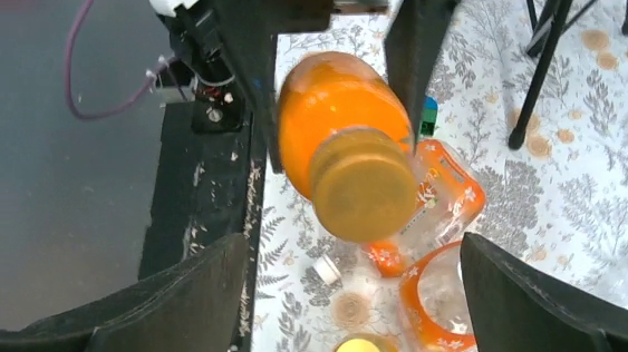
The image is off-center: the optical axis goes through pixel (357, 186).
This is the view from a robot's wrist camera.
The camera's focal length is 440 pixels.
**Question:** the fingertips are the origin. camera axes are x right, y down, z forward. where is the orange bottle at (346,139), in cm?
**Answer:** (-0.3, -3.6, 1.2)

